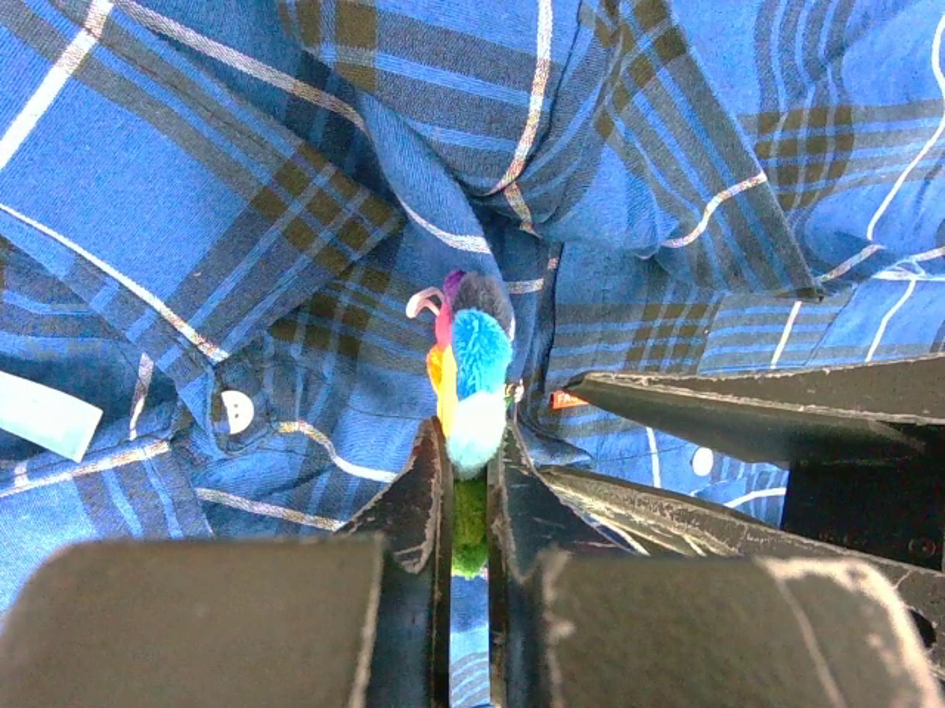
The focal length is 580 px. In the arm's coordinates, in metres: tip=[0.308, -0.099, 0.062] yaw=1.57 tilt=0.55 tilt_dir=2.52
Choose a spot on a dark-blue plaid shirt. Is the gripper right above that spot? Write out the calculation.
Dark-blue plaid shirt: pixel (238, 177)
Where the gripper would land: (433, 365)
Error right in the image ≈ -0.047 m
Error up in the image ≈ 0.061 m
Image right, in the arm's axes = (cos(yaw), sin(yaw)) = (cos(1.57), sin(1.57)) = (0.001, 1.000)
Image up, in the arm's axes = (-sin(yaw), cos(yaw)) = (-1.000, 0.001)
Move = error right × image right + error up × image up = -0.047 × (0.001, 1.000) + 0.061 × (-1.000, 0.001) = (-0.061, -0.047) m
New position = tip + move = (0.308, -0.099) + (-0.061, -0.047) = (0.247, -0.146) m
Distance to move = √((-0.061)² + (-0.047)²) = 0.077 m
Lined up (within 0.02 m)? 0.077 ≥ 0.02, so no
